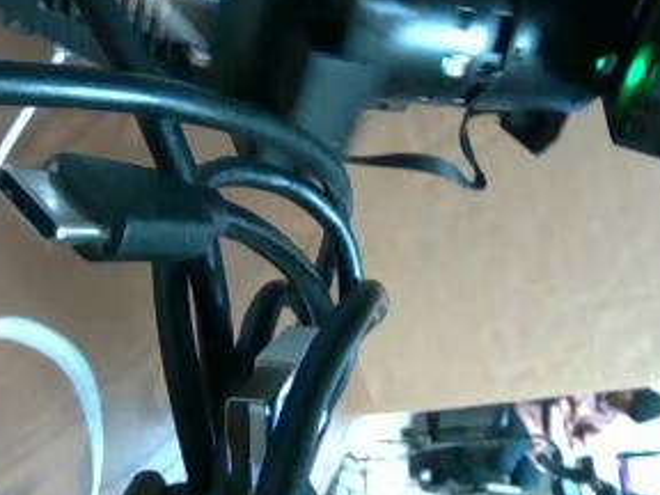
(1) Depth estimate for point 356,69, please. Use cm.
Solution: About 22.1 centimeters.
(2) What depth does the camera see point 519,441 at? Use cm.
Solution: About 313.6 centimeters.
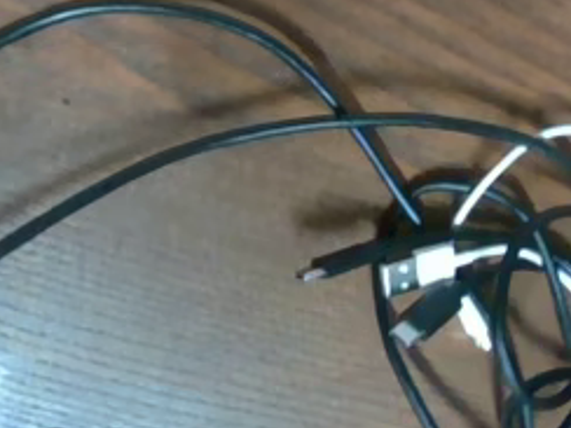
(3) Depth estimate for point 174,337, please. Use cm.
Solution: About 26.2 centimeters.
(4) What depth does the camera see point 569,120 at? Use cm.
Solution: About 28.0 centimeters.
